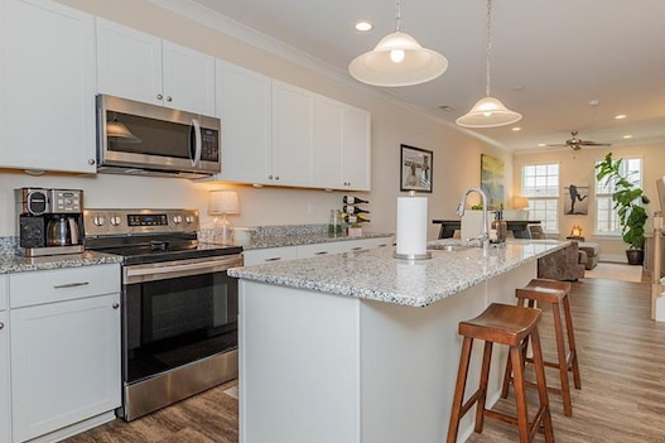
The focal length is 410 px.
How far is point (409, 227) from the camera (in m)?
2.01
